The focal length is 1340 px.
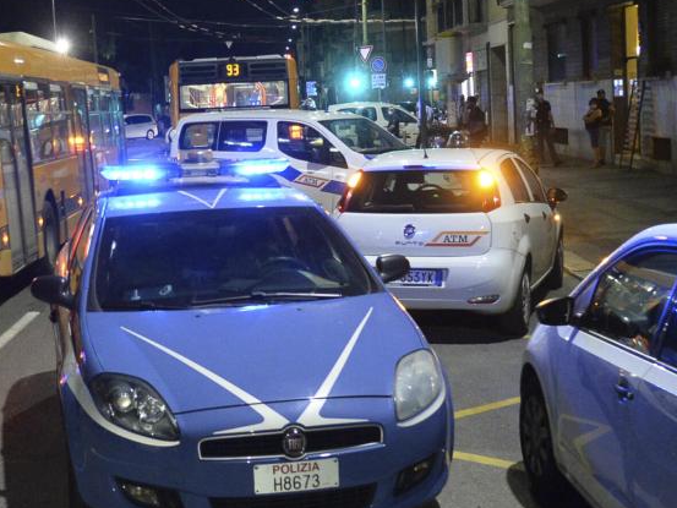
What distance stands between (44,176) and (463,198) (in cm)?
699

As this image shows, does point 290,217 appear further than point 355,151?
No

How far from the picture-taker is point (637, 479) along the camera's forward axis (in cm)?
483

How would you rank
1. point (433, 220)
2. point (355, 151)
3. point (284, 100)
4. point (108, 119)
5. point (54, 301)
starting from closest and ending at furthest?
point (54, 301) → point (433, 220) → point (355, 151) → point (108, 119) → point (284, 100)

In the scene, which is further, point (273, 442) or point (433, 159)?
point (433, 159)

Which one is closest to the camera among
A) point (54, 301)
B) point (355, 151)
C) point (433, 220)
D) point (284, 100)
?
point (54, 301)

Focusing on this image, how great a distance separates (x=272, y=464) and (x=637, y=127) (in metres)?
24.7

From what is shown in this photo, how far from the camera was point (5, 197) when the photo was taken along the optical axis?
13.8 metres

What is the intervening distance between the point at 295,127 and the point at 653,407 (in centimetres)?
1486

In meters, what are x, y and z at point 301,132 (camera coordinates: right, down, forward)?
(-0.53, -1.73, 19.21)

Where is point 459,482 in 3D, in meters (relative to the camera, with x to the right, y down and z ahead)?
(0.61, 1.16, 6.84)

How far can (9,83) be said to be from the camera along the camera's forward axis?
14.5m

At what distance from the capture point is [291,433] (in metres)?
5.30

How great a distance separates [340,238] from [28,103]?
30.1ft

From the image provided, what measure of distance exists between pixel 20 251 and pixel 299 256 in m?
7.96

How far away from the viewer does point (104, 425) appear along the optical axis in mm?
5435

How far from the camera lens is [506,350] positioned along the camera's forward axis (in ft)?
35.0

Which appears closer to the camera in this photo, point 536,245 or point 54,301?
point 54,301

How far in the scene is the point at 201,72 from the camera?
2930 cm

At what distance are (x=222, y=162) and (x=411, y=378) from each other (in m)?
13.6

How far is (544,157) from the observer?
3324 cm

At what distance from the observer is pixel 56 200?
1720 centimetres

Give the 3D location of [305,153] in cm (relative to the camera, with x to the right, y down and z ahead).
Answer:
(-47, -142, 1911)
